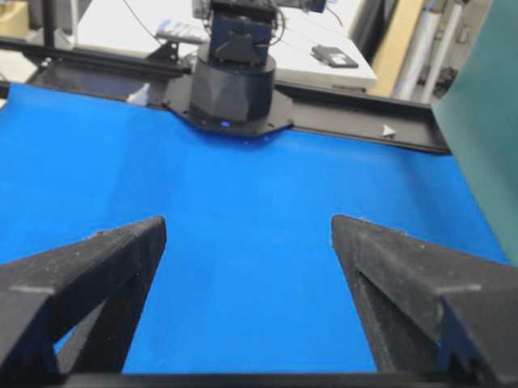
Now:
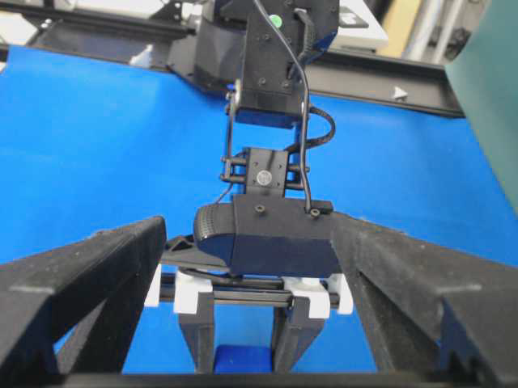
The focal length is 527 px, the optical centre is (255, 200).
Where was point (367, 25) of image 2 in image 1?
[356, 65]
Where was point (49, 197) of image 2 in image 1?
[46, 231]
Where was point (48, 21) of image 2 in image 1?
[48, 60]
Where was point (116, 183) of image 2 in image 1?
[112, 217]
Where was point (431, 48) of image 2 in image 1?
[420, 86]
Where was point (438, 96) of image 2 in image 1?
[425, 134]
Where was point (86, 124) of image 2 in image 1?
[83, 160]
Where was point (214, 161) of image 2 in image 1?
[208, 196]
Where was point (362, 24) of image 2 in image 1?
[352, 64]
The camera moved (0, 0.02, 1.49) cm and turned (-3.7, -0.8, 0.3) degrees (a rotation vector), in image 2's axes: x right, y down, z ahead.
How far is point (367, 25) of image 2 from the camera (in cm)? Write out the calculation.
Same point in image 1: (356, 65)
Lens distortion: small
Corrected for the turn = (356, 65) rotated by (3.7, 0.8, -0.3) degrees = (365, 27)
Disparity in x = 365 - 367 = -2 px, too small to triangulate
Estimated depth ≈ 110.2 cm
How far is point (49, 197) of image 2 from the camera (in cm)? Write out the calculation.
Same point in image 1: (46, 231)
Lens distortion: small
Corrected for the turn = (46, 231) rotated by (3.7, 0.8, -0.3) degrees = (55, 198)
Disparity in x = 55 - 49 = 6 px, too small to triangulate
Estimated depth ≈ 53.4 cm
